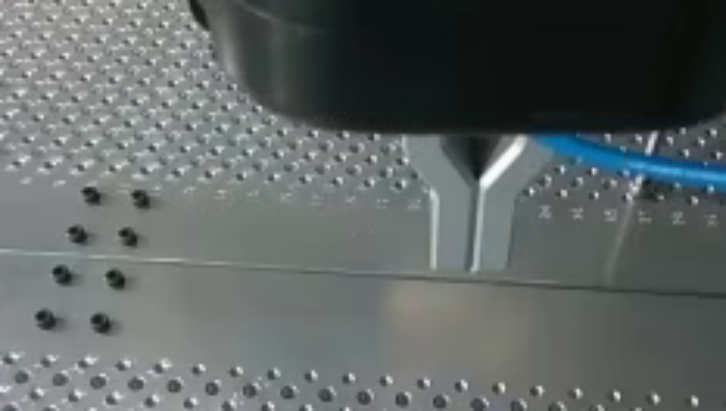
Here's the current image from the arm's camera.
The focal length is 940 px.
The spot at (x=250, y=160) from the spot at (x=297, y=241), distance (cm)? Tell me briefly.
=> Roughly 7.4 cm.
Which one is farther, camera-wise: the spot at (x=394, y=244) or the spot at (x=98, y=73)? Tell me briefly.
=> The spot at (x=98, y=73), by depth.
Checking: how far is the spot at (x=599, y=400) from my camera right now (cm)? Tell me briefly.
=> Close to 49.0 cm.
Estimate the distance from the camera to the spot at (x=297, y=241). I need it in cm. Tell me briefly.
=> Approximately 56.1 cm.
